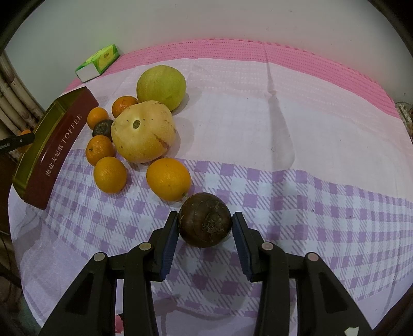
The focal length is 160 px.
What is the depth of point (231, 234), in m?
0.125
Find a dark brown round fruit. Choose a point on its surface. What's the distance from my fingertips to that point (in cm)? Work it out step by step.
Where the fingertips would meet: at (206, 219), depth ≈ 12.9 cm
Dark brown round fruit: at (205, 219), depth ≈ 10.7 cm
Forward = object depth − fingertip depth = 10.7 − 12.9 = -2.2 cm
Right of the fingertips ≈ -0.1 cm
Down from the fingertips ≈ -0.6 cm
Total distance = √(forward² + right² + down²) = √((-2.2)² + (-0.1)² + (-0.6)²) = 2.3 cm
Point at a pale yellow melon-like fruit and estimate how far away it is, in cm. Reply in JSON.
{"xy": [143, 130], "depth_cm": 13.0}
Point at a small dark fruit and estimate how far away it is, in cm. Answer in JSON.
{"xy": [102, 127], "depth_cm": 17.4}
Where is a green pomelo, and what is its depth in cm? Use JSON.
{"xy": [161, 86], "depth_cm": 15.5}
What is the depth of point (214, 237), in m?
0.106
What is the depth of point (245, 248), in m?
0.078
